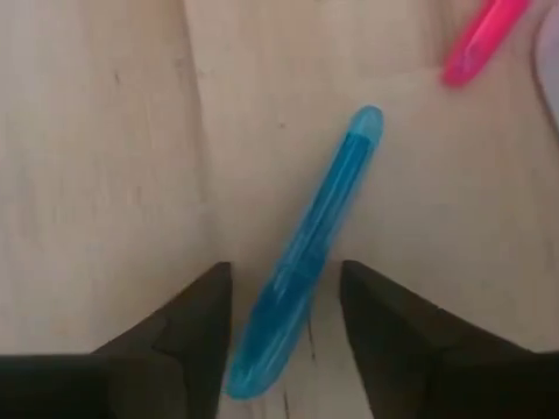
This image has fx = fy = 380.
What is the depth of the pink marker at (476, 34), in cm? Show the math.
Actual size ≈ 1.1 cm
Edges: (466, 27), (496, 48)
Size in pixels = √((496 - 466)² + (48 - 27)²) = 37 px
Depth = focal length · actual size / size in pixels = 380 · 1.1 / 37 = 11.3 cm
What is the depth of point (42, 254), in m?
0.112
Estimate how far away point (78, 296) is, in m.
0.112
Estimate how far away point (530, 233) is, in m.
0.109
